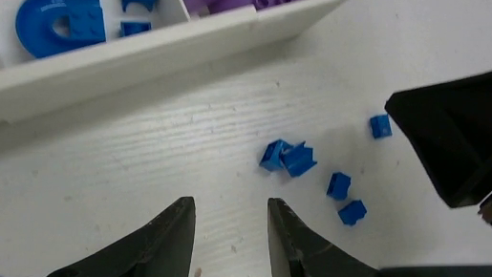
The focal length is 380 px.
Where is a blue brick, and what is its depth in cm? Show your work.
Position in the image: (340, 181)
Edge pixels: (335, 198), (343, 174)
Span in the image = √((343 − 335)² + (198 − 174)²) = 25 px
Physical span ≈ 1.7 cm
Distance = focal length × physical span ÷ span in the image = 380 × 1.7 ÷ 25 = 25.8 cm
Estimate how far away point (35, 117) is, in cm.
18.7
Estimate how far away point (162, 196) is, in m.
0.204
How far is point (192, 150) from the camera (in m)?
0.214
